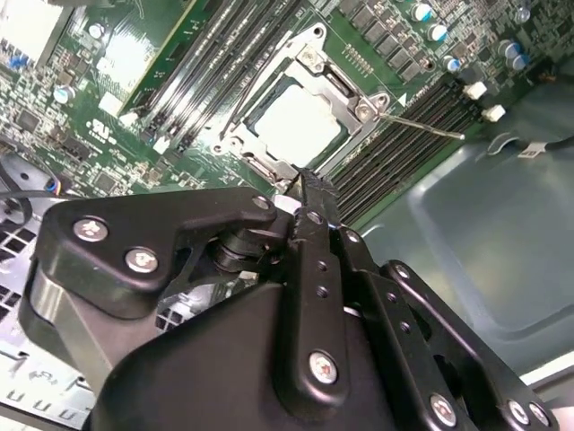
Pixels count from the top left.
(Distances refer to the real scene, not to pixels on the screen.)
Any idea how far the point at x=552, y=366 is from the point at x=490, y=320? about 1.4 in
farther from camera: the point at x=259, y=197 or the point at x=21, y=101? the point at x=21, y=101
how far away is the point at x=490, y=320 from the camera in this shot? about 6.2 in
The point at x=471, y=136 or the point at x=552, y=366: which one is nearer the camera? the point at x=552, y=366
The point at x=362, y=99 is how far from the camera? about 8.4 in
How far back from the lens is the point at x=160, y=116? about 8.6 in
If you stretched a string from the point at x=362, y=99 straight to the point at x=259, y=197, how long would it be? about 5.1 in
